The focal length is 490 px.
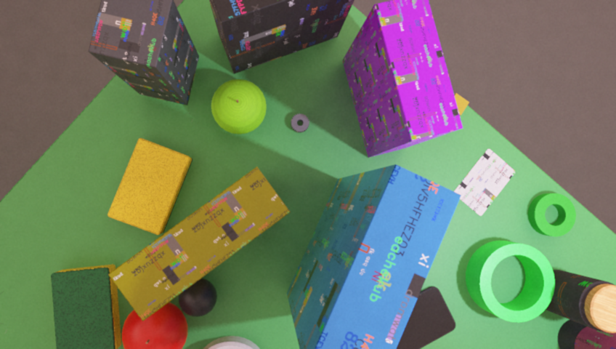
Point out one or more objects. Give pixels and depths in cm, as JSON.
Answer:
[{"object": "ball", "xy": [198, 298], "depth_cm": 63.2}, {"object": "box", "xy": [199, 243], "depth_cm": 48.1}, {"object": "card", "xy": [484, 182], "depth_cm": 72.4}, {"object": "sponge", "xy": [150, 187], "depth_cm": 65.6}]

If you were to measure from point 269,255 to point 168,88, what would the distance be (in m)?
0.266

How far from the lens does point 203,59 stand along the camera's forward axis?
2.284ft

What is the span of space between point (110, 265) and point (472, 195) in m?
0.517

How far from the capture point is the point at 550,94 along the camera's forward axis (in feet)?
5.322

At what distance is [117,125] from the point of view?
2.235 ft

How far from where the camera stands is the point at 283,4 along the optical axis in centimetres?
50.9

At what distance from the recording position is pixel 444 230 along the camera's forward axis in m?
0.396

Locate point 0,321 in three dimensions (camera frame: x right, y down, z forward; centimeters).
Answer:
(-41.0, 19.6, 65.6)

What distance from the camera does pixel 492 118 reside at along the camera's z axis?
5.251ft

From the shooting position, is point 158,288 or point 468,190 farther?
point 468,190

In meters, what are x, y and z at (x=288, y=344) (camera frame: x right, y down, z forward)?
(-0.027, 0.237, 0.688)

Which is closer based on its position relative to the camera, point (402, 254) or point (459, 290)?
point (402, 254)

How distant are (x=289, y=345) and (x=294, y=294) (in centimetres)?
11.7

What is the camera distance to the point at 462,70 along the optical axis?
1.599 metres

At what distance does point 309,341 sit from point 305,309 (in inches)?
3.22

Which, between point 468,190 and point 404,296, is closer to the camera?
point 404,296

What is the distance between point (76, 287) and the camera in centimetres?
63.5
